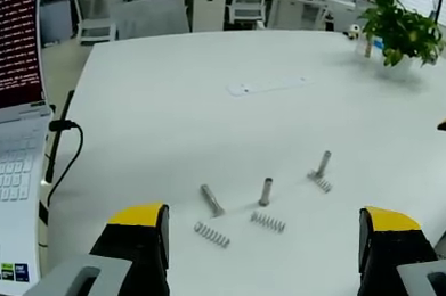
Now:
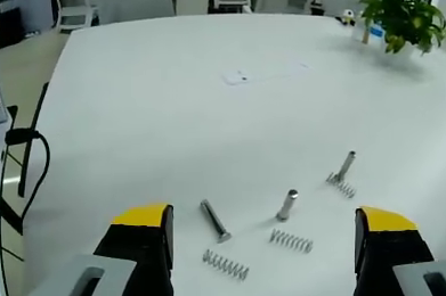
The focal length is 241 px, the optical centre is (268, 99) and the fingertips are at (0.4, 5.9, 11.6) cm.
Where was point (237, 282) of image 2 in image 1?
[221, 250]
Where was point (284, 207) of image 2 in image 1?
[264, 194]
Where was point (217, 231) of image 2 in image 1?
[212, 209]
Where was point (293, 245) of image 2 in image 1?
[270, 225]
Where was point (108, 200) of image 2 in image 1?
[124, 185]
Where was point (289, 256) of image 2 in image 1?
[266, 234]
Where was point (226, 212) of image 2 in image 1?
[221, 195]
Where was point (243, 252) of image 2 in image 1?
[229, 227]
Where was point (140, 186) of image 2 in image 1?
[150, 174]
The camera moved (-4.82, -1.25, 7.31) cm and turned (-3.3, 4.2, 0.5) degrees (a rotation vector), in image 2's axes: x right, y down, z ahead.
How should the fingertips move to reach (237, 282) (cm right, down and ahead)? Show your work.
Same point in image 1: (221, 250)
Lens distortion: too large to triangulate
Estimated depth: about 20.6 cm
Right of the camera: about -3.4 cm
Down from the camera: about 20.0 cm
From the fingertips = (right, down, depth) - fingertips = (-3.4, 20.0, 20.6) - (0.4, 5.9, 11.6) = (-3.8, 14.1, 9.0) cm
Would closing now pinch that exact spot? no
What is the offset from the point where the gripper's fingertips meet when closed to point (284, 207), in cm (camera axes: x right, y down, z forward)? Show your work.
Same point in image 1: (264, 194)
Lens distortion: small
Without the rotation = (264, 194) rotated by (3.3, -4.2, -0.5) degrees = (247, 179)
Disparity in x = 247 - 284 = -37 px
Pixels from centre = 247 - 268 = -21 px
Depth = (focal length * move right - pixels from centre * move ahead) / disparity = (241 * (-4.82) - (-21) * 7.31) / (-37) = (-1161.62 - (-153.51)) / (-37) = -1008.11 / (-37) = 27.2 cm
Right of the camera: about 1.9 cm
Down from the camera: about 13.2 cm
From the fingertips = (right, down, depth) - fingertips = (1.9, 13.2, 27.2) - (0.4, 5.9, 11.6) = (1.5, 7.3, 15.6) cm
Would closing now pinch that exact spot? no
